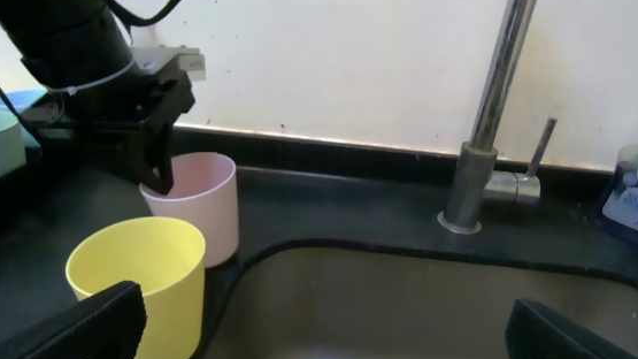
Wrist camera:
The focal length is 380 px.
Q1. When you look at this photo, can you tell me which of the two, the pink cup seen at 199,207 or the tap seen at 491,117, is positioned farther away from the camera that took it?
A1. tap

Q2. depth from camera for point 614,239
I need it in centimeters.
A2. 40.4

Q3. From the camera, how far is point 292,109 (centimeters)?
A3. 47.8

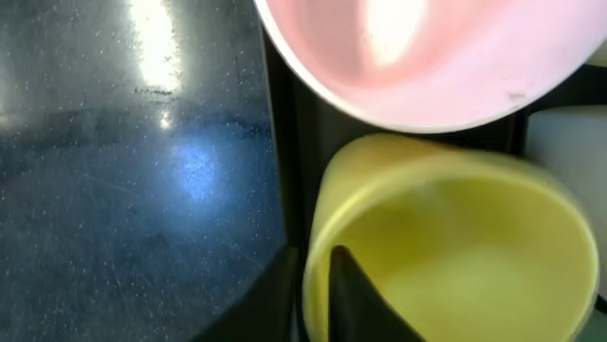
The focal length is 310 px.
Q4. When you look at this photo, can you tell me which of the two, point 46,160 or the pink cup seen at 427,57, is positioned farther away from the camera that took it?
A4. point 46,160

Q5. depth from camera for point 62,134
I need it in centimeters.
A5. 14.9

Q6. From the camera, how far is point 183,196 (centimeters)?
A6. 16.1

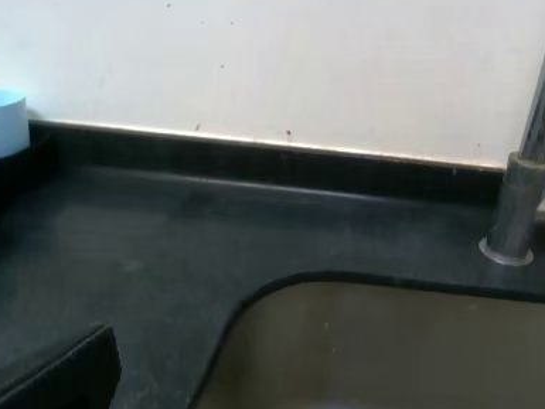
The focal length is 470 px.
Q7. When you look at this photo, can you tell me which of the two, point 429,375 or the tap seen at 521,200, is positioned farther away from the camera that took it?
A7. tap seen at 521,200

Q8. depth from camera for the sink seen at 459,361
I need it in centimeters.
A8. 30.6

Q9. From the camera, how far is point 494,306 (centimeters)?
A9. 34.2

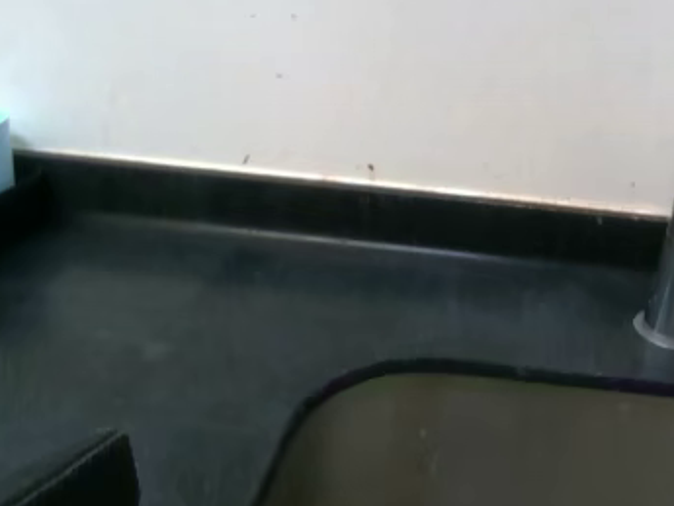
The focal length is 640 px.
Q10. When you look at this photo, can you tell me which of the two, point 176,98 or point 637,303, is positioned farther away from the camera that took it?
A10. point 176,98

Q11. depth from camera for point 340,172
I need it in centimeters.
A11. 50.0

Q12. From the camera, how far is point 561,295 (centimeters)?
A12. 42.8

